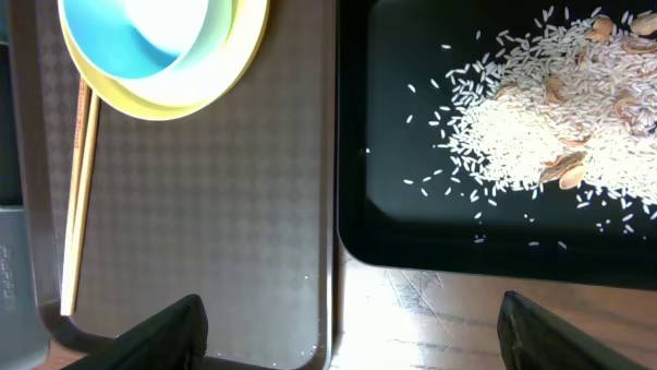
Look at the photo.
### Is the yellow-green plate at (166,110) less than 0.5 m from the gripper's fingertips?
yes

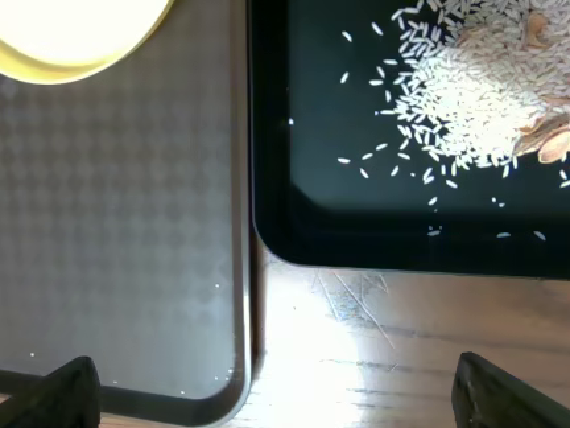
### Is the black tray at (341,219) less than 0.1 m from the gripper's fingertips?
no

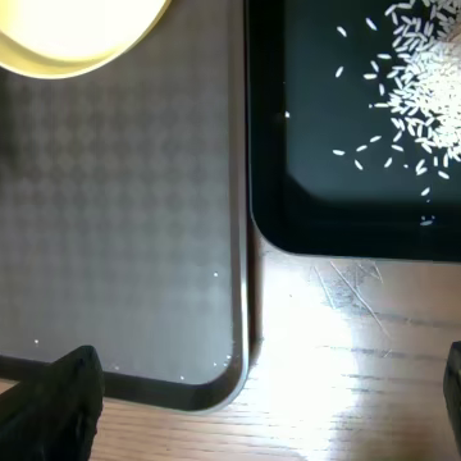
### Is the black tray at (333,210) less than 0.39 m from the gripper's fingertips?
yes

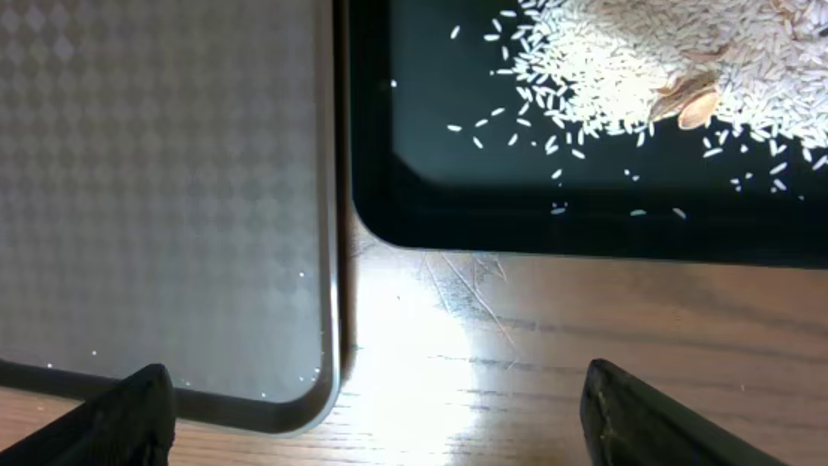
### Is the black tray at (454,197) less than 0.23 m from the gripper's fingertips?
yes

